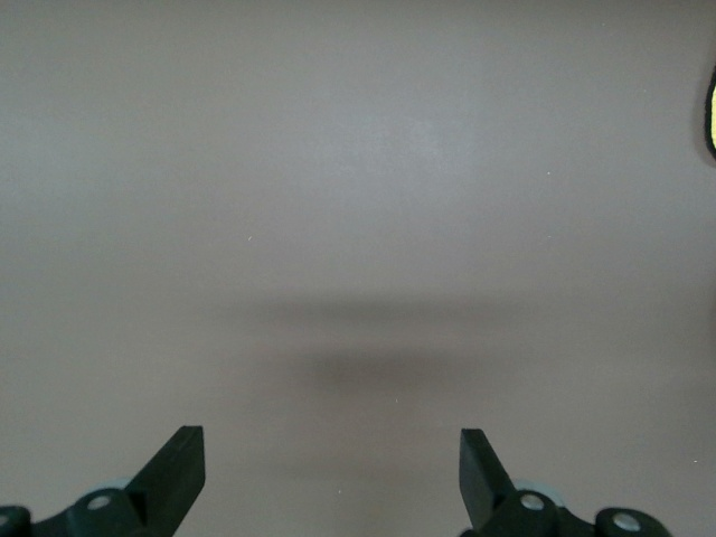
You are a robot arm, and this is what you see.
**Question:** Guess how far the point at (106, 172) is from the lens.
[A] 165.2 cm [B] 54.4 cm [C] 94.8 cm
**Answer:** [B]

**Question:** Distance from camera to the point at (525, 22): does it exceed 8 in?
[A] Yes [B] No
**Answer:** [A]

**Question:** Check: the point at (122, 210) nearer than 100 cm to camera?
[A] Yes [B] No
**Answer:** [A]

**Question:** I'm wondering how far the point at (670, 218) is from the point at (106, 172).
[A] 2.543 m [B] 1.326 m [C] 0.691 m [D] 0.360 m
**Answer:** [C]

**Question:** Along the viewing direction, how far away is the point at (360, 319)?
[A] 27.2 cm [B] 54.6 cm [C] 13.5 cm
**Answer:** [B]

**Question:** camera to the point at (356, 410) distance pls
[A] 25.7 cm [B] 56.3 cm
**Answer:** [B]

